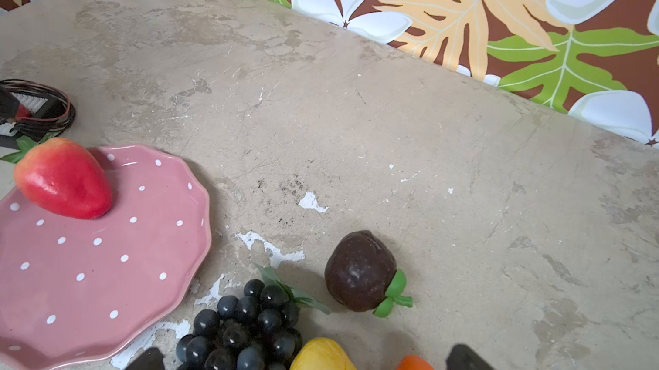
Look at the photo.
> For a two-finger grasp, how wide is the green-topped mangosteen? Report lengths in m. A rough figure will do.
Close to 0.06 m.
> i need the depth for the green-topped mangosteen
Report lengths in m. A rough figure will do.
The depth is 0.22 m.
